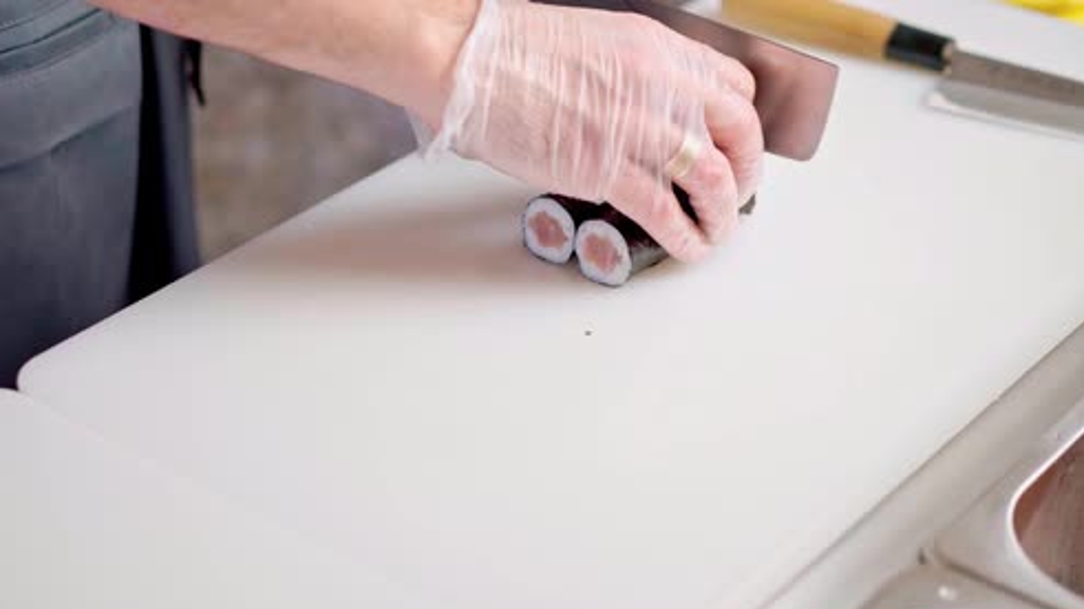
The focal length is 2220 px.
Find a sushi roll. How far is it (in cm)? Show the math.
Position in the image: (623, 243)
Endpoints: (579, 261), (753, 197)
Apparent span = sqrt((753 - 579)^2 + (261 - 197)^2) = 185 px
Actual span ≈ 7.7 cm
Distance from the camera = focal length * actual span / apparent span = 2220 * 7.7 / 185 = 92.4 cm
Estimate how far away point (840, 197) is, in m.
0.97
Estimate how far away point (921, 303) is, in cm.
90.4
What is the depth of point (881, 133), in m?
1.02
